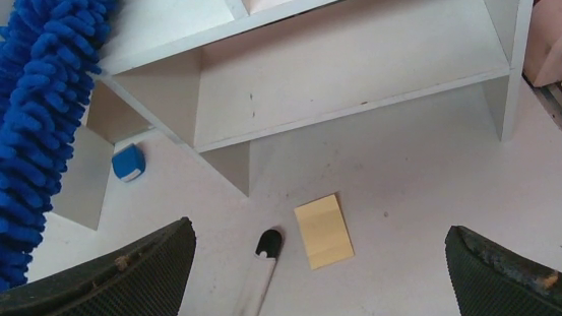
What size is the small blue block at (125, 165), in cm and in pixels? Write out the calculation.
Physical size: about 4.8 cm
Endpoints: (114, 173), (143, 155)
Size in pixels = sqrt((143 - 114)^2 + (173 - 155)^2) = 34 px
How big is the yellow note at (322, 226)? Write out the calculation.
Physical size: about 7.6 cm
Endpoints: (314, 201), (333, 262)
Size in pixels = sqrt((333 - 314)^2 + (262 - 201)^2) = 64 px
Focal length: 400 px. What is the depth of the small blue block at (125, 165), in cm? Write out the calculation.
Distance from the camera = focal length * physical size / size in pixels = 400 * 4.8 / 34 = 56.5 cm
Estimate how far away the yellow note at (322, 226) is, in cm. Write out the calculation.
Distance from the camera = focal length * physical size / size in pixels = 400 * 7.6 / 64 = 47.5 cm
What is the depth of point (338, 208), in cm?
46.4
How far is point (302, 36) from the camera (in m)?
0.436
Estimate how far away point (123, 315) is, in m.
0.097
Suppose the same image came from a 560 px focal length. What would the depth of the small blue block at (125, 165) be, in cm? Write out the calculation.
Distance from the camera = focal length * physical size / size in pixels = 560 * 4.8 / 34 = 79.1 cm
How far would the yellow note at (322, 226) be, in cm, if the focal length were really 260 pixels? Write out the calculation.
Distance from the camera = focal length * physical size / size in pixels = 260 * 7.6 / 64 = 30.9 cm
